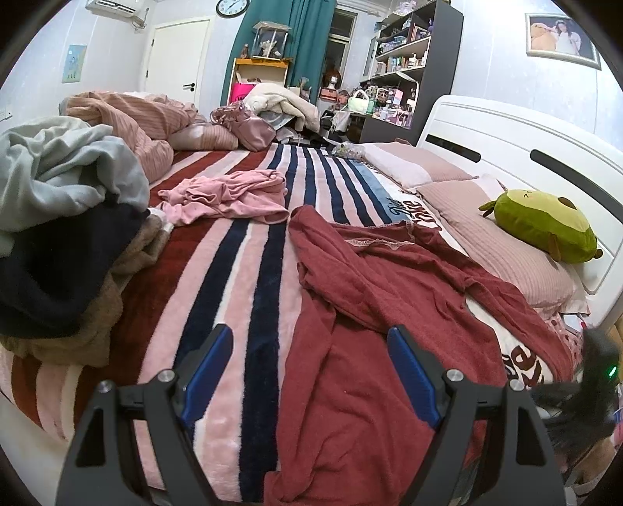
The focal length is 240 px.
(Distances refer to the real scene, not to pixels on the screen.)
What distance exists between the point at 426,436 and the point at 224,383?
0.669 ft

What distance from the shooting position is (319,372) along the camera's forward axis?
212mm

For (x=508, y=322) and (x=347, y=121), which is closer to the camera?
(x=508, y=322)

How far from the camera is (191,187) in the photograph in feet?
1.455

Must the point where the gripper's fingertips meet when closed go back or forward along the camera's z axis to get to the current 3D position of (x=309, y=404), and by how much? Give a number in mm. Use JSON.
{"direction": "forward", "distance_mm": 51}

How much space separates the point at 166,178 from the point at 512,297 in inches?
35.01

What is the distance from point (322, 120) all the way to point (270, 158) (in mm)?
1775

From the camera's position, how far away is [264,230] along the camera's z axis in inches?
16.88

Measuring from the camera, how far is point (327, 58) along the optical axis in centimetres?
218.1

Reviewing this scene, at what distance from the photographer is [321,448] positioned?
0.147 m

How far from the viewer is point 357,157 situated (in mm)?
1201

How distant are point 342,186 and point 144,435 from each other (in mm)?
796

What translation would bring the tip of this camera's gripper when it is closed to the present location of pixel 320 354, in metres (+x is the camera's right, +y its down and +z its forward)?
(0.009, 0.051, 0.083)

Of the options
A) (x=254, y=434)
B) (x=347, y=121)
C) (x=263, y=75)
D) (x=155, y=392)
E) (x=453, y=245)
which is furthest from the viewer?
(x=263, y=75)

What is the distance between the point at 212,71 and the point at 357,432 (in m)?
3.426

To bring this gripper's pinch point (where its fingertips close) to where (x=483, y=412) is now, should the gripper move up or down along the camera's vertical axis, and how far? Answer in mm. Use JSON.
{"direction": "down", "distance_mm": 17}

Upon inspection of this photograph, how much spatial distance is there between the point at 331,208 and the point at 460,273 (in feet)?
1.139

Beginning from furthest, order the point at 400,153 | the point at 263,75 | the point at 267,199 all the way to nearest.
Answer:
1. the point at 263,75
2. the point at 400,153
3. the point at 267,199

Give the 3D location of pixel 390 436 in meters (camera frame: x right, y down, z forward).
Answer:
(0.073, 0.160, 0.169)

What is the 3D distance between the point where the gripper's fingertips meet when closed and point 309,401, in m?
0.102

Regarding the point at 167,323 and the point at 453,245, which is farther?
the point at 453,245

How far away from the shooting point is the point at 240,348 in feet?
0.735

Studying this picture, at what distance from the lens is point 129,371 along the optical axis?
16.3cm

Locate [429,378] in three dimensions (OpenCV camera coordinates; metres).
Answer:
(0.043, 0.041, 0.071)

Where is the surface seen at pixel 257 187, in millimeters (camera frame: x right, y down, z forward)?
(-111, -155, 462)

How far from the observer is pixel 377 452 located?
6.11 inches

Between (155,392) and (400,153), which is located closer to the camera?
(155,392)
